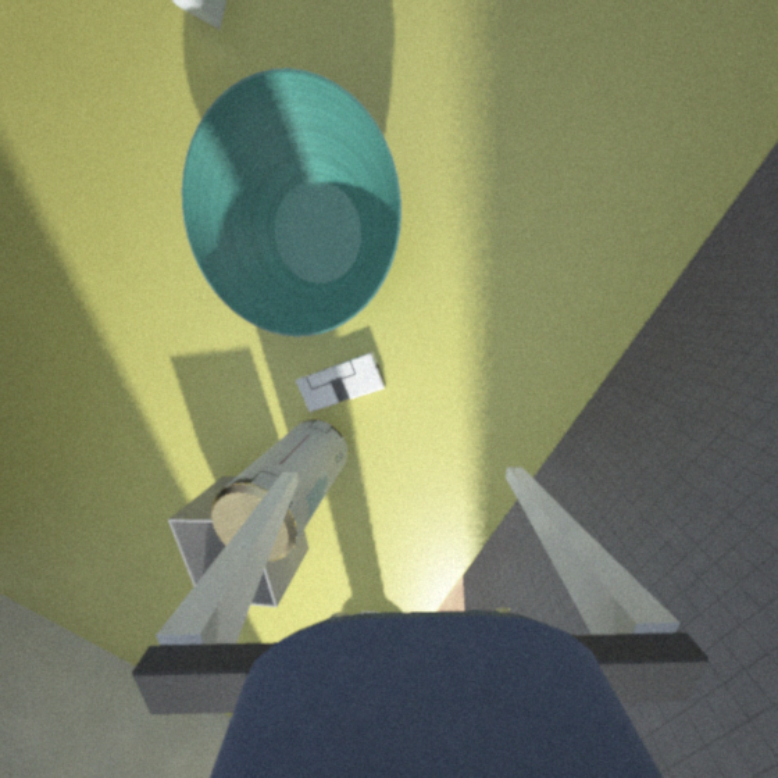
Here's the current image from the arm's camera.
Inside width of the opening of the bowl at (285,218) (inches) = 6.3 inches
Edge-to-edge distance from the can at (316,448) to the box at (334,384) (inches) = 0.4 inches
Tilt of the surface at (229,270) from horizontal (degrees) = 55 deg
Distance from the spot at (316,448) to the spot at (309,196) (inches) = 8.4 inches
